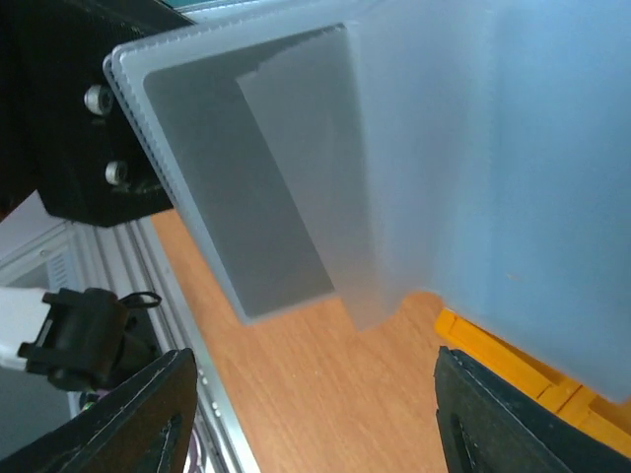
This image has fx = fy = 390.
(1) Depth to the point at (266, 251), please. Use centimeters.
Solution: 10.9
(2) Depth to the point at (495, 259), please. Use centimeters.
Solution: 10.2
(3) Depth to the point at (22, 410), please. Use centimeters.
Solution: 46.5
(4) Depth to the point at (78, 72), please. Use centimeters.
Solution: 8.5
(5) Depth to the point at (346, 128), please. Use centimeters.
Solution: 8.1
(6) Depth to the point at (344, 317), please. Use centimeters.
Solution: 44.0
